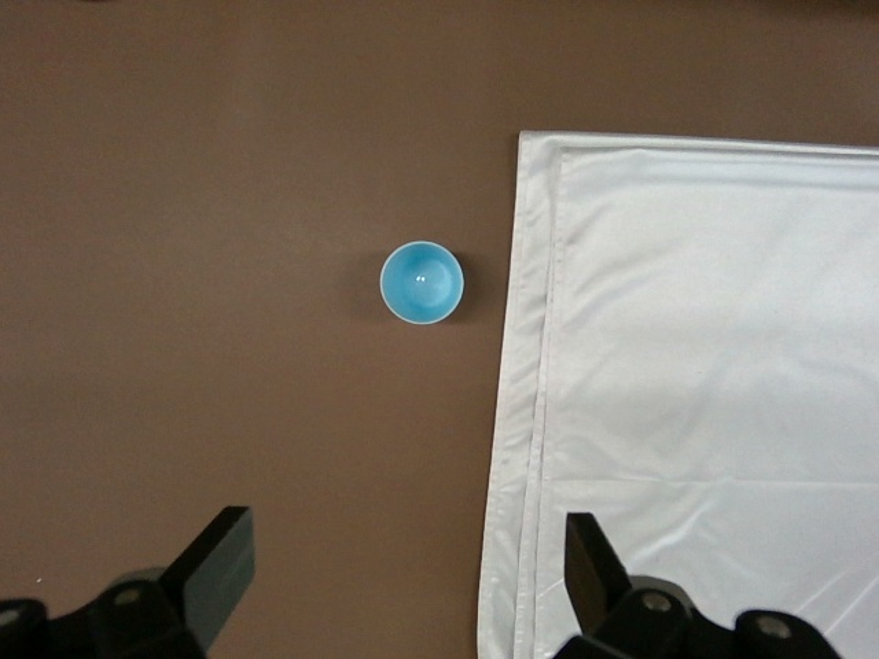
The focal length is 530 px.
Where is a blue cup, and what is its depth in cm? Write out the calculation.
Location: (422, 275)
Endpoints: (381, 282), (463, 282)
Size in pixels = 463 - 381 = 82 px
Actual size: about 8.2 cm
Depth = focal length * actual size / size in pixels = 530 * 8.2 / 82 = 53.0 cm
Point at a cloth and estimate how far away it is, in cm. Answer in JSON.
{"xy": [688, 390], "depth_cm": 57.1}
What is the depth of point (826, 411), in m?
0.567
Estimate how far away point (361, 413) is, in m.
0.590
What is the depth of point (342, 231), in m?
0.574
